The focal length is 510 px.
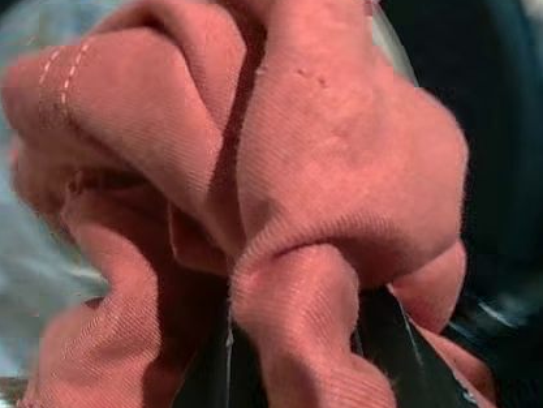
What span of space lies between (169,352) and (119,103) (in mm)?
51

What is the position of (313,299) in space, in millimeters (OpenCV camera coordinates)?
(6, 14, 73)

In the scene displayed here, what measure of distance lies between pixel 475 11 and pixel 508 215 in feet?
0.34

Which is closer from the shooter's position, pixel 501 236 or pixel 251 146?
pixel 251 146

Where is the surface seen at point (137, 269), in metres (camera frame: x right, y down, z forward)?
(-0.028, 0.014, 0.103)

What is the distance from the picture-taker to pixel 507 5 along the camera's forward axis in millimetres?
236

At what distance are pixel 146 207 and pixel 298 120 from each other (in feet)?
0.14

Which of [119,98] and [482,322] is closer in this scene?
[119,98]

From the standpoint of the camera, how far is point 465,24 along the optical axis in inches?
9.53

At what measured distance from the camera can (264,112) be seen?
8.4cm

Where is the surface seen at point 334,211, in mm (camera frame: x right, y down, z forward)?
(10, 1, 80)

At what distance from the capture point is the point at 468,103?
257mm

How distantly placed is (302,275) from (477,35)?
0.686 ft

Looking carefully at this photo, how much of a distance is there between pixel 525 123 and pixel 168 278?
0.695 ft

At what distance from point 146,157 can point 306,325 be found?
47 millimetres

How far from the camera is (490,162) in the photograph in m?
0.27

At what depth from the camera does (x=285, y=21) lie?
9.1 cm

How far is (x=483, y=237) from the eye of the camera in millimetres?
284

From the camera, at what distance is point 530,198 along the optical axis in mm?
267

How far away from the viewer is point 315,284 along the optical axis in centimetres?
7.5

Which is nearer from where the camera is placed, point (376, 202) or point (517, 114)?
point (376, 202)
